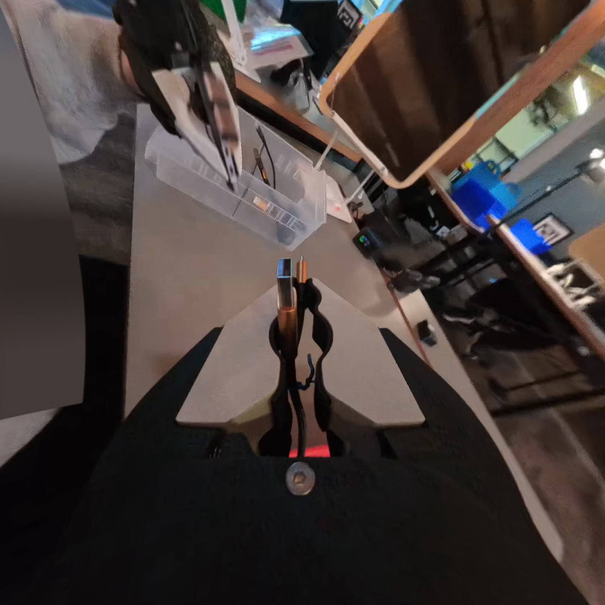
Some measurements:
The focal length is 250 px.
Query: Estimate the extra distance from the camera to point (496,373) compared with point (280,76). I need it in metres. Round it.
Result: 1.74 m
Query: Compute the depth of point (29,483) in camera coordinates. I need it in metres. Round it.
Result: 0.25 m
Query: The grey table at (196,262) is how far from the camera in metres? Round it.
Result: 0.38 m
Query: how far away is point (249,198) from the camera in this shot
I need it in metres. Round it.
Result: 0.43 m
